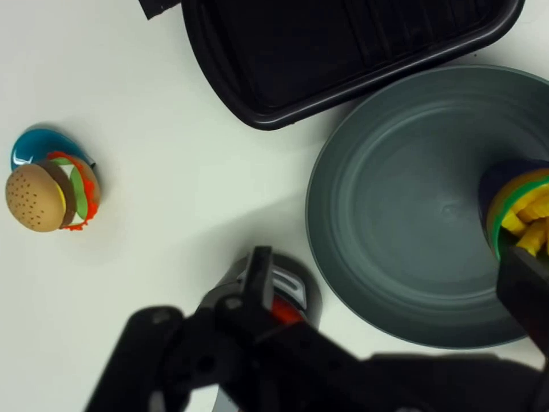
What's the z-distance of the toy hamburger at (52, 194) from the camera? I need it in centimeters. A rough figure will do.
39
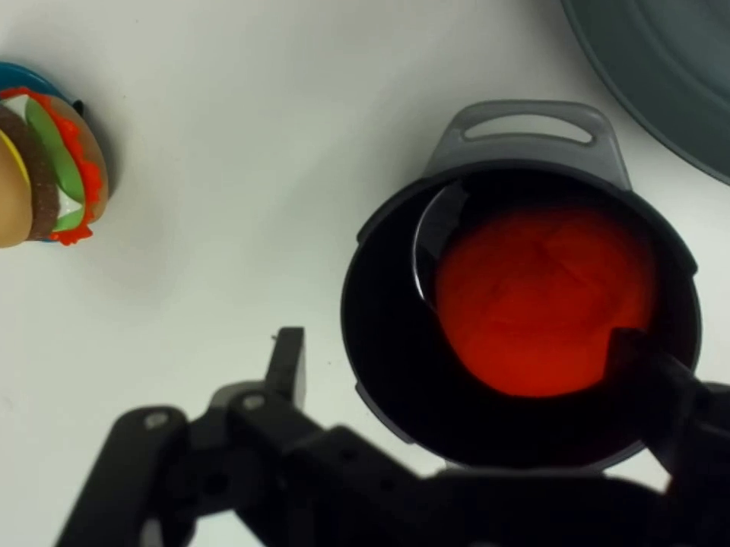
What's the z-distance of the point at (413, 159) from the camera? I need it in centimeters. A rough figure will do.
25
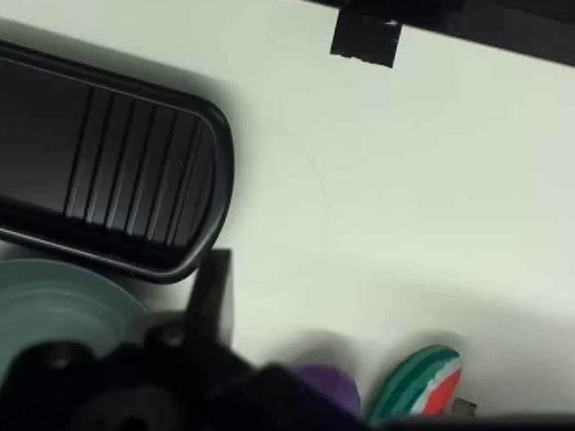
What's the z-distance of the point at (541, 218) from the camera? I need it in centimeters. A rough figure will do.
52
